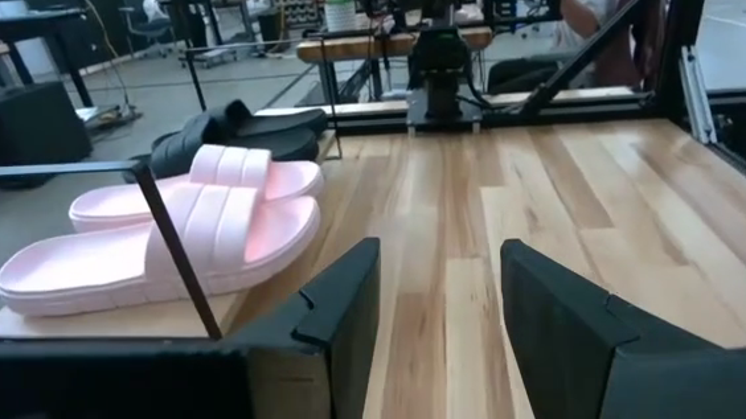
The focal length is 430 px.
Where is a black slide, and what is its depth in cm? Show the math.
Location: (244, 124)
Endpoints: (214, 118), (327, 118)
Apparent size = 327 − 214 = 113 px
Real size ≈ 15.1 cm
Distance from the camera = focal length × real size / apparent size = 430 × 15.1 / 113 = 57.5 cm
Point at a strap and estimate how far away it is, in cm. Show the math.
Location: (226, 167)
Endpoints: (191, 163), (268, 169)
Apparent size = √((268 − 191)² + (169 − 163)²) = 77 px
Real size ≈ 7.4 cm
Distance from the camera = focal length × real size / apparent size = 430 × 7.4 / 77 = 41.3 cm
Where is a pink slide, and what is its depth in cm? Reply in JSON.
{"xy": [101, 270], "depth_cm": 33.2}
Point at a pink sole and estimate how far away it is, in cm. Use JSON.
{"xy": [56, 282], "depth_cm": 32.3}
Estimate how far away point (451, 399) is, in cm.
29.6
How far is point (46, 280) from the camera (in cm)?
32.5
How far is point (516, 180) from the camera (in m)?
0.566
